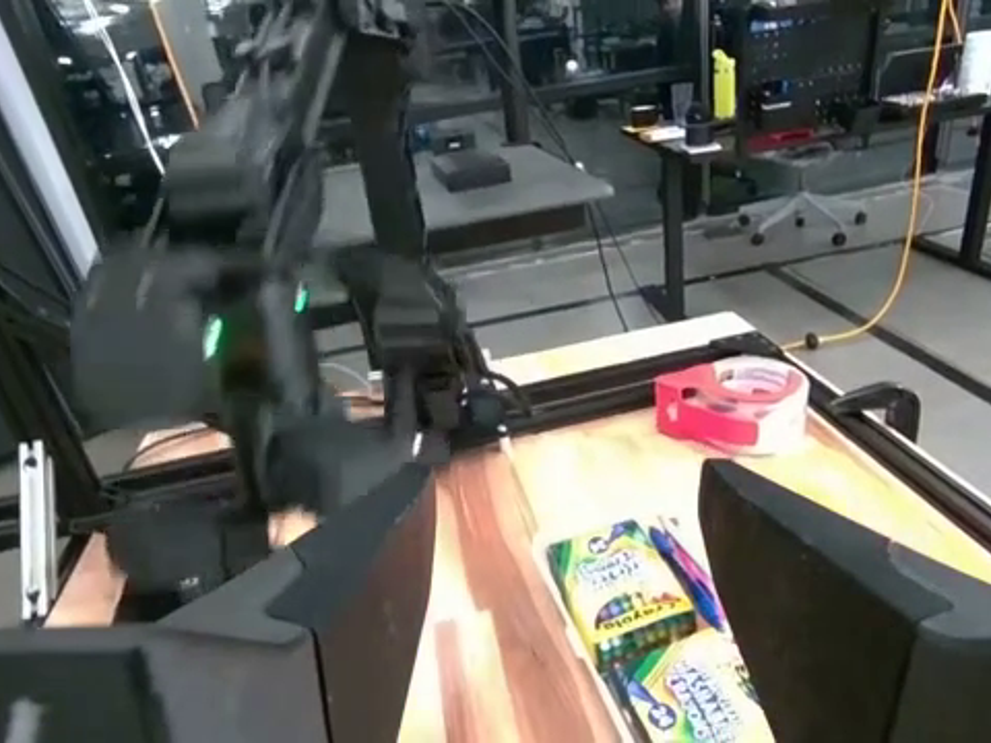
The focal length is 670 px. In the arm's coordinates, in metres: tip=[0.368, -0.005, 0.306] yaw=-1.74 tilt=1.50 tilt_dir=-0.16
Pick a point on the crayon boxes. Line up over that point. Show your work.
Crayon boxes: at (634, 622)
Where the gripper would land: below the image
Error right in the image: about 0.033 m
Error up in the image: about 0.236 m
Image right, in the arm's axes = (cos(yaw), sin(yaw)) = (cos(-1.74), sin(-1.74)) = (-0.168, -0.986)
Image up, in the arm's axes = (-sin(yaw), cos(yaw)) = (0.986, -0.168)
Move = error right * image right + error up * image up = 0.033 * (-0.168, -0.986) + 0.236 * (0.986, -0.168) = (0.227, -0.072) m
Target = tip + move = (0.368, -0.005) + (0.227, -0.072) = (0.595, -0.077) m
Distance to move = sqrt(0.227^2 + (-0.072)^2) = 0.238 m
Lined up before the move (within 0.02 m)? 0.238 >= 0.02, so no
